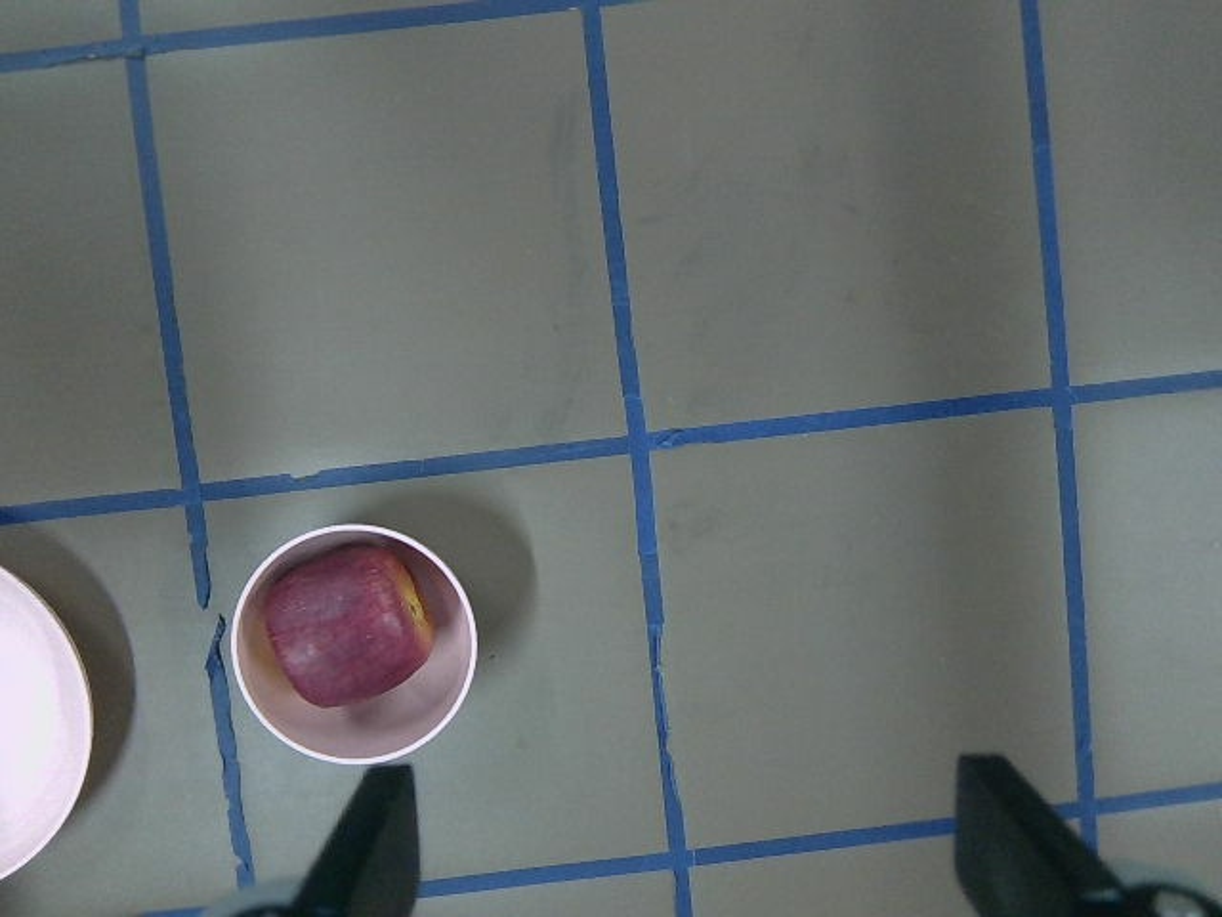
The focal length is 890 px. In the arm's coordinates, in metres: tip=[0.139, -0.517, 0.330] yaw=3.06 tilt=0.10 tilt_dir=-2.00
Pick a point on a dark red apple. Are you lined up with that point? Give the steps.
Dark red apple: at (350, 629)
Going straight down, the gripper lands at: (622, 563)
Error right in the picture ≈ -0.134 m
Error up in the picture ≈ -0.021 m
Picture right, in the arm's axes = (cos(yaw), sin(yaw)) = (cos(3.06), sin(3.06)) = (-0.997, 0.082)
Picture up, in the arm's axes = (-sin(yaw), cos(yaw)) = (-0.082, -0.997)
Move = error right × picture right + error up × picture up = -0.134 × (-0.997, 0.082) + (-0.021) × (-0.082, -0.997) = (0.135, 0.010) m
Goal = tip + move = (0.139, -0.517) + (0.135, 0.010) = (0.274, -0.507) m
Distance to move = √(0.135² + 0.010²) = 0.135 m
Lined up (within 0.02 m)? 0.135 ≥ 0.02, so no
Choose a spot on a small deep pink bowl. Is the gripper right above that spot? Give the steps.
Small deep pink bowl: at (375, 730)
Going straight down, the gripper lands at: (622, 563)
Error right in the picture ≈ -0.132 m
Error up in the picture ≈ -0.081 m
Picture right, in the arm's axes = (cos(yaw), sin(yaw)) = (cos(3.06), sin(3.06)) = (-0.997, 0.082)
Picture up, in the arm's axes = (-sin(yaw), cos(yaw)) = (-0.082, -0.997)
Move = error right × picture right + error up × picture up = -0.132 × (-0.997, 0.082) + (-0.081) × (-0.082, -0.997) = (0.138, 0.070) m
Goal = tip + move = (0.139, -0.517) + (0.138, 0.070) = (0.277, -0.447) m
Distance to move = √(0.138² + 0.070²) = 0.155 m
Lined up (within 0.02 m)? 0.155 ≥ 0.02, so no
